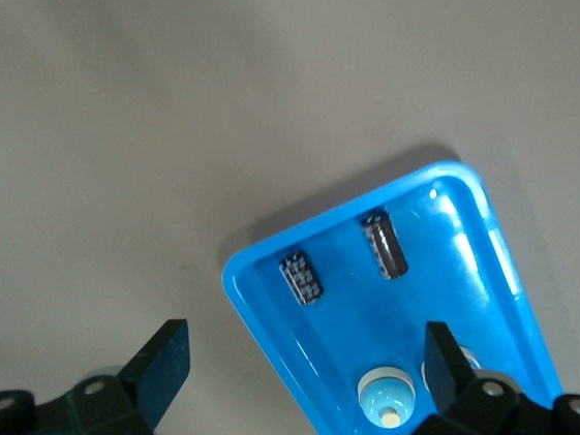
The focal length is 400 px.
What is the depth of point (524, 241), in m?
0.407
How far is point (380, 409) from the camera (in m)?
0.419
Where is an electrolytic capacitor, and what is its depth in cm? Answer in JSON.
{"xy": [298, 270], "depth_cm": 38.4}
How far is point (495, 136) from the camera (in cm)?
37.4
